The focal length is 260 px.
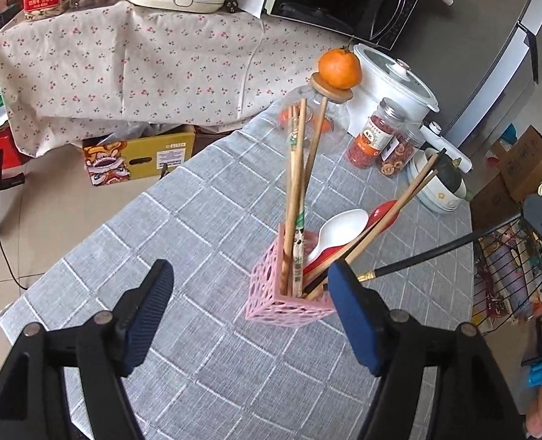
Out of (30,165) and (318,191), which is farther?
(30,165)

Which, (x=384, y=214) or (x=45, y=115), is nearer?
(x=384, y=214)

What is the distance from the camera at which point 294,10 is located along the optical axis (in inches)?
16.79

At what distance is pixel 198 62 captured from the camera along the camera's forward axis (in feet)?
1.617

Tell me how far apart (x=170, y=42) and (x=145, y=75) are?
0.088m

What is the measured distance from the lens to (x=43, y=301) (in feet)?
0.664

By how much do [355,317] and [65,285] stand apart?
0.969 feet

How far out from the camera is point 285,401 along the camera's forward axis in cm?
24.8

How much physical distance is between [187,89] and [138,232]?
0.388m

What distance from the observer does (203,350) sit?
0.252m

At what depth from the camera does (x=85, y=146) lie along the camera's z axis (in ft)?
1.499

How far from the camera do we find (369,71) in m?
0.442

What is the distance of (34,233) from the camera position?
436 millimetres

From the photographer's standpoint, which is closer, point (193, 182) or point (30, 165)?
point (193, 182)

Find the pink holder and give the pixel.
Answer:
(282, 291)

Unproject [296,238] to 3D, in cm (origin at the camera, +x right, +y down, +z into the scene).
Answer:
(2.3, 1.6, 23.3)

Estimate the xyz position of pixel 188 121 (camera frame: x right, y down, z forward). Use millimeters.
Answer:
(-191, -228, 562)

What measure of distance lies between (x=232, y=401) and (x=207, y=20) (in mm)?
630
